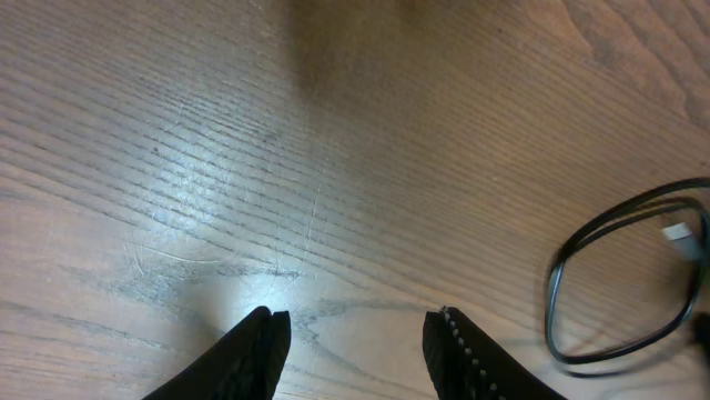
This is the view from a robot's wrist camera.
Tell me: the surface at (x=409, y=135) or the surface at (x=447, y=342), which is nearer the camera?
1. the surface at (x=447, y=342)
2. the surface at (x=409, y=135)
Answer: 1
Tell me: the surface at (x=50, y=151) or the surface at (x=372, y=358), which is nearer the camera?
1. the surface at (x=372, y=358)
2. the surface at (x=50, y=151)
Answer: 2
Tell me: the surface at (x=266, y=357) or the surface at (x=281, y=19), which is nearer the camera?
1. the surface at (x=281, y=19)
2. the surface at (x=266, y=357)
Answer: 2
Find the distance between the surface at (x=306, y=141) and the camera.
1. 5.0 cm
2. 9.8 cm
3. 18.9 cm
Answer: 3
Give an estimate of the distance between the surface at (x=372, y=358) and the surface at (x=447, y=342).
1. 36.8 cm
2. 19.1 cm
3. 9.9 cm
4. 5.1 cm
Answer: 2
